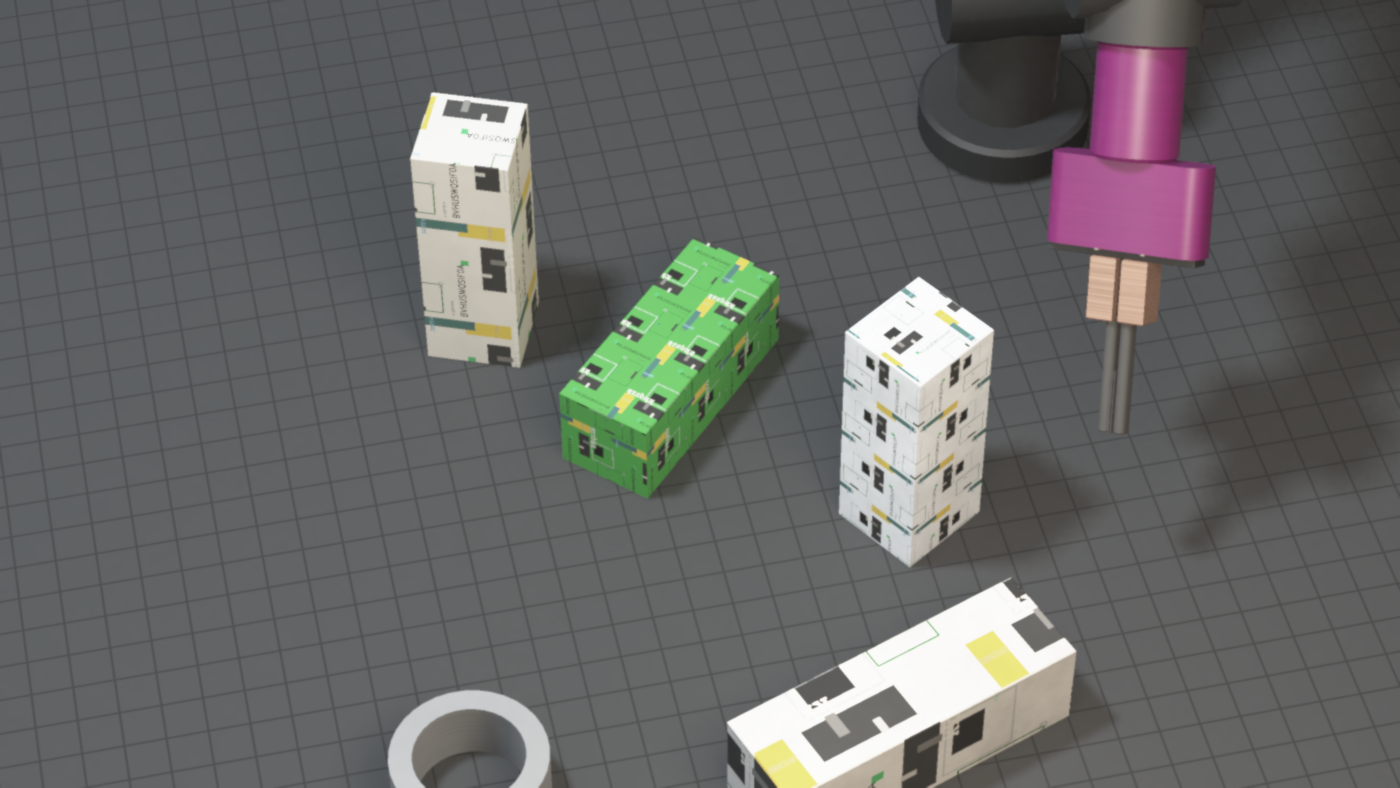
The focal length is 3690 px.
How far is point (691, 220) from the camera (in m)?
2.83
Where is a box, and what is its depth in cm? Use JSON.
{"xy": [914, 420], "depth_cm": 248.9}
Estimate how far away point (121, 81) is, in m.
2.94
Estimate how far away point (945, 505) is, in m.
2.59
